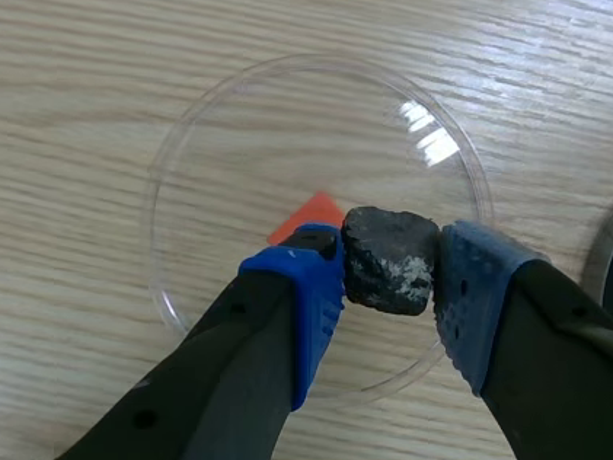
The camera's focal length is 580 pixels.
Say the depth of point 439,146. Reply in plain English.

Looking through the camera, point 439,146 is about 16.1 cm away.

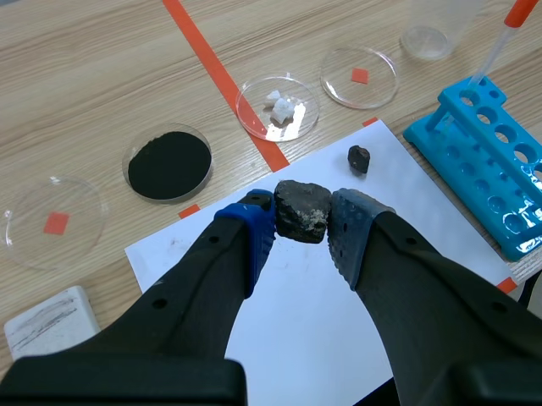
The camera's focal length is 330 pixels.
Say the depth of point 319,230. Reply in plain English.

Looking through the camera, point 319,230 is about 14.2 cm away.

